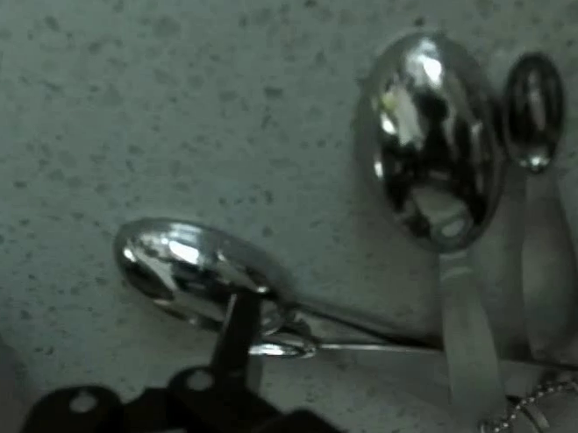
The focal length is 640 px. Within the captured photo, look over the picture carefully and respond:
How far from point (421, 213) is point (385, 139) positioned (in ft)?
0.06

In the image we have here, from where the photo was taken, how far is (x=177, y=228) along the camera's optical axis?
157 mm

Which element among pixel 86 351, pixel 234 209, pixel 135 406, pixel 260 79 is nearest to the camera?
pixel 135 406

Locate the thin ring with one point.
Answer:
(540, 432)

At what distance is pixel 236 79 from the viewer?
0.444 ft

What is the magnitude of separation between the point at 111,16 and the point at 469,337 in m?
0.12

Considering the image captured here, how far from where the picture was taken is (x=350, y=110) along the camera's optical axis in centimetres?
13.9

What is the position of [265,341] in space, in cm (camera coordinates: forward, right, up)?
(17.7, -0.6, -3.5)

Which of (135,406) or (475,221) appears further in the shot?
(475,221)

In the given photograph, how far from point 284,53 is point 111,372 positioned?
0.375 feet

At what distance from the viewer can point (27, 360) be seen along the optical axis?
0.19 metres

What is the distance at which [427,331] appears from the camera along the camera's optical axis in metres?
0.18

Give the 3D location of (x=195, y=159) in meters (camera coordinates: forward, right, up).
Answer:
(0.147, -0.021, 0.013)

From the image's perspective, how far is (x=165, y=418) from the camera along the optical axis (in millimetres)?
111

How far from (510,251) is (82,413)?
10.9 cm

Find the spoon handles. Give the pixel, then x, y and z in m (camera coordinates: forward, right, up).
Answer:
(475, 351), at (0.179, 0.053, -0.038)

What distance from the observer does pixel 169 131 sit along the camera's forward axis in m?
0.14

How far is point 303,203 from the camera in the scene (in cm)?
15.4

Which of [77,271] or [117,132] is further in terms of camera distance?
[77,271]
